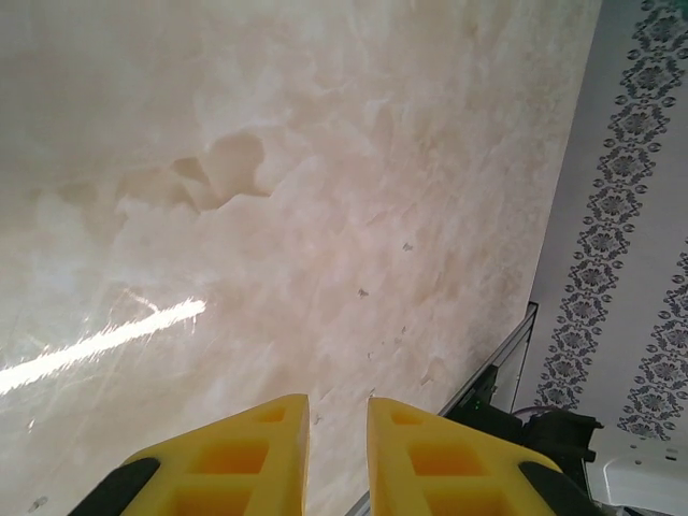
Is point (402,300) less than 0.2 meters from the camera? No
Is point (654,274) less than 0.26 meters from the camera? No
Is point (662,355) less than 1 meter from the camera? Yes
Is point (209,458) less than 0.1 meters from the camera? Yes
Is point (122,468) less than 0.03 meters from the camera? No
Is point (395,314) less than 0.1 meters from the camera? No
